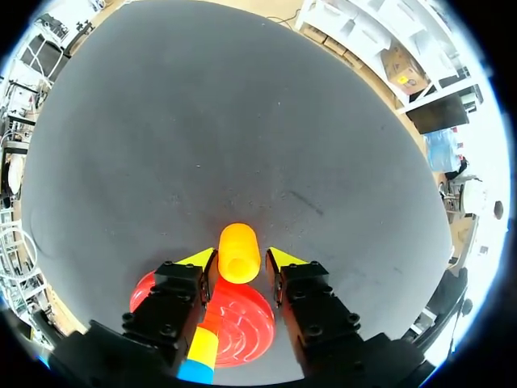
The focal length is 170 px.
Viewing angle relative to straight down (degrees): 8
